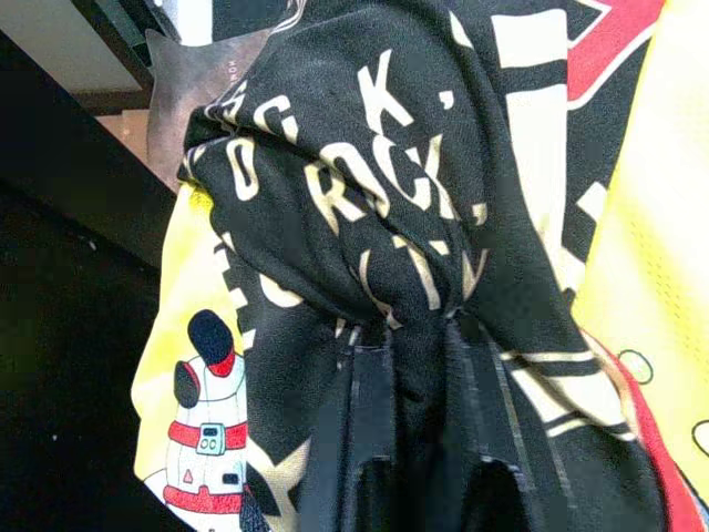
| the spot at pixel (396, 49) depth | 10 cm |
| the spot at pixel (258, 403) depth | 10 cm |
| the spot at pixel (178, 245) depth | 15 cm |
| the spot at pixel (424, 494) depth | 7 cm |
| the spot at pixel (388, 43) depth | 10 cm |
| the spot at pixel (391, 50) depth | 10 cm |
